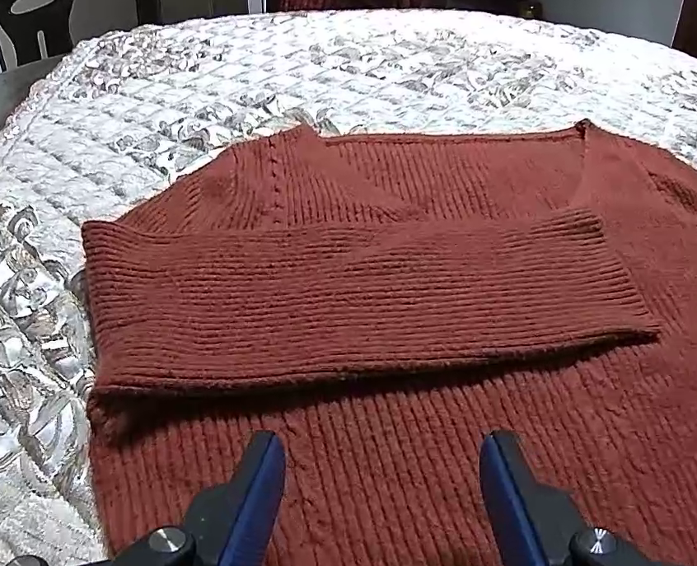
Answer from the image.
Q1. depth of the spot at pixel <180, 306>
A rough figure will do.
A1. The spot at pixel <180, 306> sits about 19 cm away.

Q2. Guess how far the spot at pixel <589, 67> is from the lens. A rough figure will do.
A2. 44 cm.

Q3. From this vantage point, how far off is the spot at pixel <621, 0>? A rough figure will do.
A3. The depth is 204 cm.

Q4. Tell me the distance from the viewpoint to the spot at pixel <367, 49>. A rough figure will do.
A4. The camera is 44 cm from the spot at pixel <367, 49>.

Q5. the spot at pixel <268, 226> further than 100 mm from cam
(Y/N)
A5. Y

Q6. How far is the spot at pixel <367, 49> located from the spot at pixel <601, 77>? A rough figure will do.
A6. Estimated: 23 cm.

